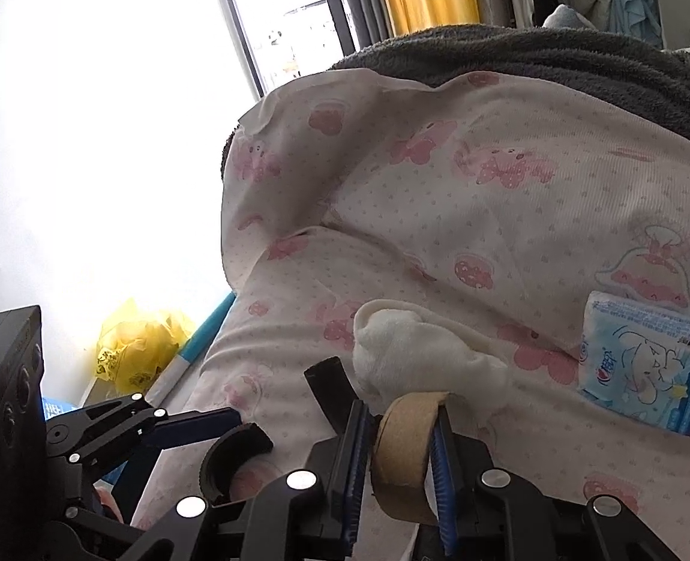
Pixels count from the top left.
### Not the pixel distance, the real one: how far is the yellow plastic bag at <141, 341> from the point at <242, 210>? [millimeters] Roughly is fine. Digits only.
784

